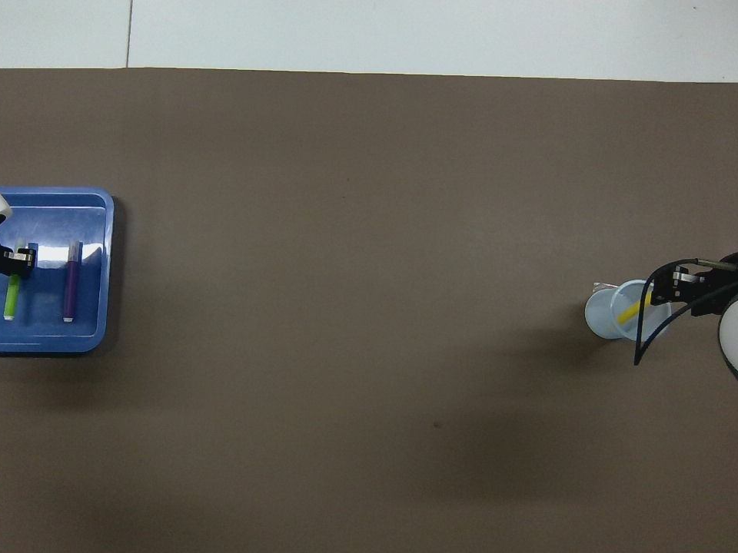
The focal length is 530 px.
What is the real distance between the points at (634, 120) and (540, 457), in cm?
60.5
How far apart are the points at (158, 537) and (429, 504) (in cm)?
42.5
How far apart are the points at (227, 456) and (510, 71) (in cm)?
81.6
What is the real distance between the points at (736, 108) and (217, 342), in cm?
99.0
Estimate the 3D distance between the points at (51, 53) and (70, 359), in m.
0.55
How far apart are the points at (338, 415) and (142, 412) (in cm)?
31.6
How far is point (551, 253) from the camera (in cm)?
89.2
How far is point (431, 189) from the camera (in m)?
0.91
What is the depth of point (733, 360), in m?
0.46
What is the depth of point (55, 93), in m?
0.93
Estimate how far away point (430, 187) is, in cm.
90.6
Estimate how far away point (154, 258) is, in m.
0.88
